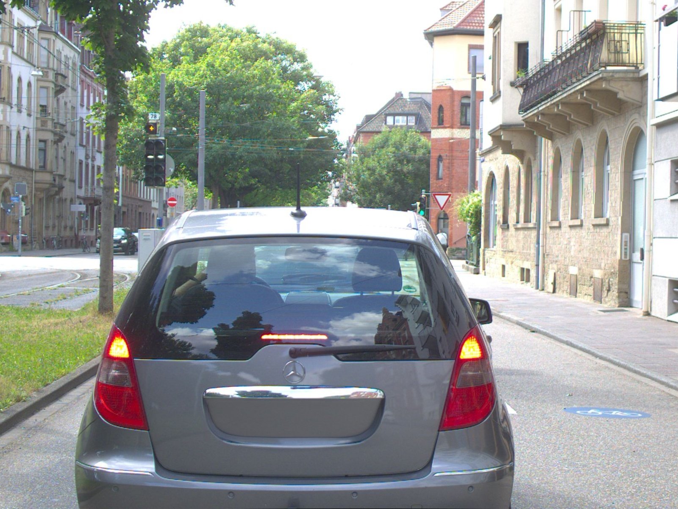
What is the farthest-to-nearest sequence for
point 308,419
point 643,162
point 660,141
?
point 643,162
point 660,141
point 308,419

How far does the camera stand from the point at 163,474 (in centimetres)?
559

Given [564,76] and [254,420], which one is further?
[564,76]

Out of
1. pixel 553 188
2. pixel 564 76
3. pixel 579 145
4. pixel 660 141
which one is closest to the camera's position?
pixel 660 141

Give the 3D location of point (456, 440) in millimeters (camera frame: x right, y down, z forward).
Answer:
(447, 702, 5526)

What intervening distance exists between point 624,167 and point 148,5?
12.2m

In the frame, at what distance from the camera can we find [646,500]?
27.4ft

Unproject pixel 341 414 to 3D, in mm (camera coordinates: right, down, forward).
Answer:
(9, 601, 5506)

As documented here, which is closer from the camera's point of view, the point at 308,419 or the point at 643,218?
the point at 308,419

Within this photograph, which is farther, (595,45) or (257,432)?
(595,45)

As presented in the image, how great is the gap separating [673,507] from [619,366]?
30.3 feet

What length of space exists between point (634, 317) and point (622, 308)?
258cm

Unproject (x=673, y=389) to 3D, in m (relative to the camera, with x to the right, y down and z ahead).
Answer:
(3.43, 1.37, 14.84)

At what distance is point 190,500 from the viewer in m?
5.40

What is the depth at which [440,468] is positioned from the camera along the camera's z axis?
551cm

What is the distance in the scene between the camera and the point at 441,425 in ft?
18.1

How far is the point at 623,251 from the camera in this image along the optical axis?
30.3m

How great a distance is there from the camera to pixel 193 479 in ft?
18.1

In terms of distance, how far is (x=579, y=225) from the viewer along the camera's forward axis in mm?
35680

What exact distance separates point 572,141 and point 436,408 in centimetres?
3215

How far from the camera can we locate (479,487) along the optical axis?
547cm

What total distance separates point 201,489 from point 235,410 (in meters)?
0.32

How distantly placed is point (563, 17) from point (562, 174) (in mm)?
4177
